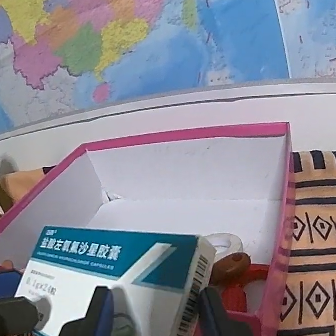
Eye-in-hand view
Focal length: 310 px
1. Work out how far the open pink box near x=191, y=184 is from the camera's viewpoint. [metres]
Approximately 0.409m
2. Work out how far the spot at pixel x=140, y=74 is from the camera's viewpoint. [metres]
Approximately 0.422m
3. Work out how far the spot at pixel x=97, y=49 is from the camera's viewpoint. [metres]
Approximately 0.427m
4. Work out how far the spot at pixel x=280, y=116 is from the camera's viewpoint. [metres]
Approximately 0.368m
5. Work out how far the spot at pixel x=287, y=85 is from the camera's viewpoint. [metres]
Approximately 0.346m
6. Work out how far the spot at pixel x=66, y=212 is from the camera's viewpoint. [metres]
Approximately 0.405m
